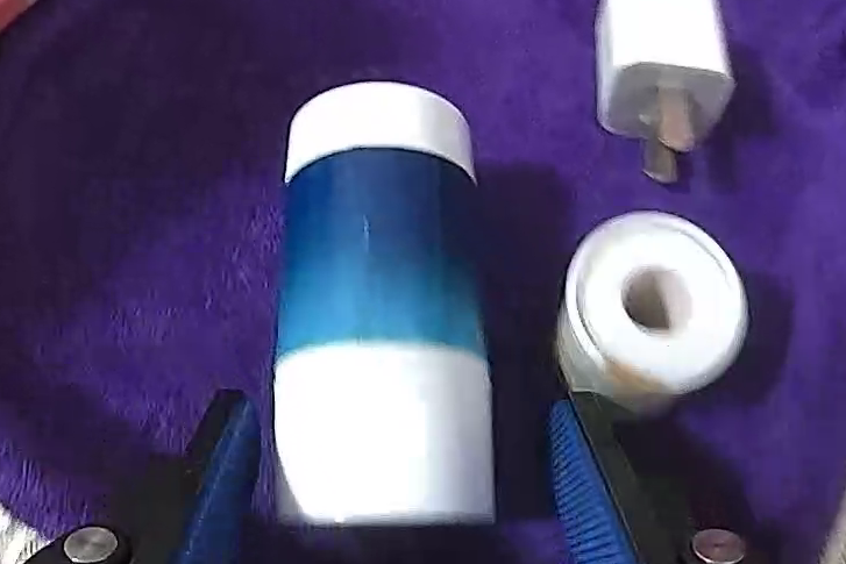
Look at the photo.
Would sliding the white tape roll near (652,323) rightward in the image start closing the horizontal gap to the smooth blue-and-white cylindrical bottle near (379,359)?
no
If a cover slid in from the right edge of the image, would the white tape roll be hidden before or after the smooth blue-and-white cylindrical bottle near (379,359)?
before
